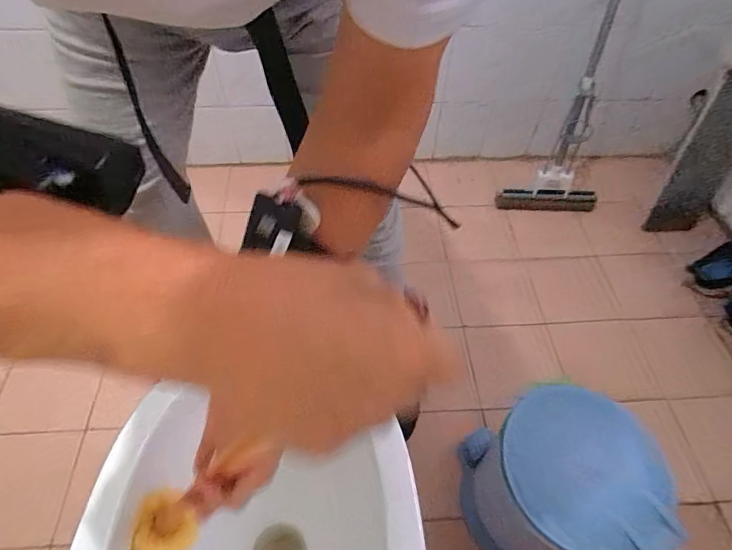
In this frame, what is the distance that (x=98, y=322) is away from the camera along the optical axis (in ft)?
0.50

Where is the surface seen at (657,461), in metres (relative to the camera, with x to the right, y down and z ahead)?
(0.419, 0.269, 0.616)

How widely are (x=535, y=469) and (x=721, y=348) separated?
32.88 inches

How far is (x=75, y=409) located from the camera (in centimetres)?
102.5

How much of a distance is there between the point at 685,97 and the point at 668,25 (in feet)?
0.60

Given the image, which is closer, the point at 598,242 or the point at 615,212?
the point at 598,242

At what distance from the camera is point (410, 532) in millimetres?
421

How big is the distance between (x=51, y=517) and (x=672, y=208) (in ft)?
5.49

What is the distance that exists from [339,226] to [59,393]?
1.05m

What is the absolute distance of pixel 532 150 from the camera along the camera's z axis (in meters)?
1.25

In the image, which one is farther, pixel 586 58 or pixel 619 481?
pixel 586 58

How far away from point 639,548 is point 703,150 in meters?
1.03

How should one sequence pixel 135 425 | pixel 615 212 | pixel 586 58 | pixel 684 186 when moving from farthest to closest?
pixel 615 212 > pixel 684 186 > pixel 586 58 > pixel 135 425

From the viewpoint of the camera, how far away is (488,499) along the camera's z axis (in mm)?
810

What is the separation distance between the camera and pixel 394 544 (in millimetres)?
419

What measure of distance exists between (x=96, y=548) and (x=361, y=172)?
44.1cm

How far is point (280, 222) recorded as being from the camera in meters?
0.29

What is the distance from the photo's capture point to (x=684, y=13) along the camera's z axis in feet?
3.62

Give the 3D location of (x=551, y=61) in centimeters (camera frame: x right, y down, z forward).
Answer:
(48.0, -55.1, 115.2)

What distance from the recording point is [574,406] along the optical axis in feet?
2.12

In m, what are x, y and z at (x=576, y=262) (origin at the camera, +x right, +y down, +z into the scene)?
(0.594, -0.034, 1.234)

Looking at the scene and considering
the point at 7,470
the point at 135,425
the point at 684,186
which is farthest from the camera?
the point at 684,186
